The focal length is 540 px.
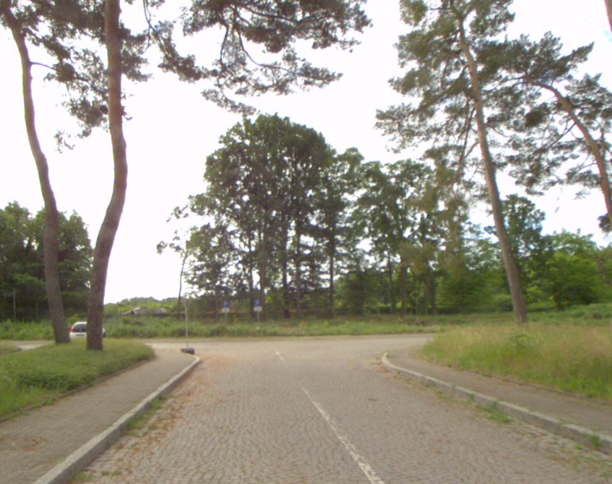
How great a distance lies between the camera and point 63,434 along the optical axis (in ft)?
22.6

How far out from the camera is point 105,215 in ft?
52.8

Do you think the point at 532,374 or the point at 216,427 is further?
the point at 532,374

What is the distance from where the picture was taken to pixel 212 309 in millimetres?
68112

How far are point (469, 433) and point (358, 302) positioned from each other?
233 ft

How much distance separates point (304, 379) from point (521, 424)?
21.7 feet

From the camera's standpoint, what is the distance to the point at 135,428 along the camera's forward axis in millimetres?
7724

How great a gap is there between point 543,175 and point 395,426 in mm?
29742

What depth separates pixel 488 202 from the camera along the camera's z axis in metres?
33.4

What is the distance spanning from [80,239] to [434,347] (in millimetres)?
56989

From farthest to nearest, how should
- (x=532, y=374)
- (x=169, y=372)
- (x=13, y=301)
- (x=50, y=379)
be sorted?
(x=13, y=301) > (x=169, y=372) > (x=532, y=374) > (x=50, y=379)

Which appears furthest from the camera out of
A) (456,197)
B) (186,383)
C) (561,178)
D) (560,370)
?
(561,178)

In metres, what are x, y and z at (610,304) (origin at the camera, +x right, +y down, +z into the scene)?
(42.06, 9.16, 79.71)

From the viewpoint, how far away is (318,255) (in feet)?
229

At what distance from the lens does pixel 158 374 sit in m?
14.5

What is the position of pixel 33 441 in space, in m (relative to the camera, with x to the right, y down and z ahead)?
(-3.61, 2.60, 6.42)

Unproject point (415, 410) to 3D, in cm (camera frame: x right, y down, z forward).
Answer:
(192, 303, 954)

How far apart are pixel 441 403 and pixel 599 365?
2.81 metres

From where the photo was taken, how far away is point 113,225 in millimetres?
16065

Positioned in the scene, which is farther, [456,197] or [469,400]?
[456,197]

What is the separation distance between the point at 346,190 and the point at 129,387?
218ft

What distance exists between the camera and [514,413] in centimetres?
891
